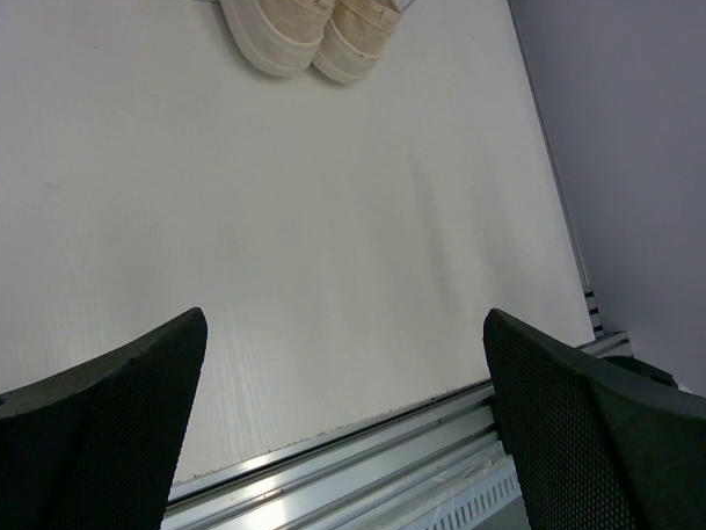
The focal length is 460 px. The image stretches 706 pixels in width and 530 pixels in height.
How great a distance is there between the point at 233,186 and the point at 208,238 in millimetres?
55

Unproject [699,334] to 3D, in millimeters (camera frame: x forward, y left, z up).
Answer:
(711, -550, -110)

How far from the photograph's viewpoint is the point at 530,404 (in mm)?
114

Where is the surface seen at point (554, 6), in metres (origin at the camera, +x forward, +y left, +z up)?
(0.843, -0.377, 0.483)

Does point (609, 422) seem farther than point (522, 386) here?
No

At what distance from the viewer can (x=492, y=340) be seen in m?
0.14

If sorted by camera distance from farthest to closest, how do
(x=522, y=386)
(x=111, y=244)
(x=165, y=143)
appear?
(x=165, y=143) > (x=111, y=244) > (x=522, y=386)

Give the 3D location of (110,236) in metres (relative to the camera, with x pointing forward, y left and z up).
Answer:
(0.327, 0.175, 0.021)

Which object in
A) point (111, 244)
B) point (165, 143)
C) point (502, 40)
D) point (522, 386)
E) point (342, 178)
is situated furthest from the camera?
point (502, 40)

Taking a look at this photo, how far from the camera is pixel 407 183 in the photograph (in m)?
0.53

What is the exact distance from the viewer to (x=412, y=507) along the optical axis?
0.43m

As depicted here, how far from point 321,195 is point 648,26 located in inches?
26.05

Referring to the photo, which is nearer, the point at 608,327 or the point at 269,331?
the point at 269,331

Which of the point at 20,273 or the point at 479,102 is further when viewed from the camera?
the point at 479,102

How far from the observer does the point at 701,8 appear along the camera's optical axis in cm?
67.6

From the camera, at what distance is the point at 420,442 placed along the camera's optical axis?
455mm

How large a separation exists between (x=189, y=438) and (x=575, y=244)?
0.68 m

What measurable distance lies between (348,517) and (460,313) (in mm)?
255

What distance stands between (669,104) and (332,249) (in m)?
0.64

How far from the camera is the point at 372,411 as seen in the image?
0.43 meters

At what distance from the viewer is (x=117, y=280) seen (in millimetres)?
323

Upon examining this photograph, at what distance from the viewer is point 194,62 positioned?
40.0cm

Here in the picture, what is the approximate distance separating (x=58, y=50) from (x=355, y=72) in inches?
10.26
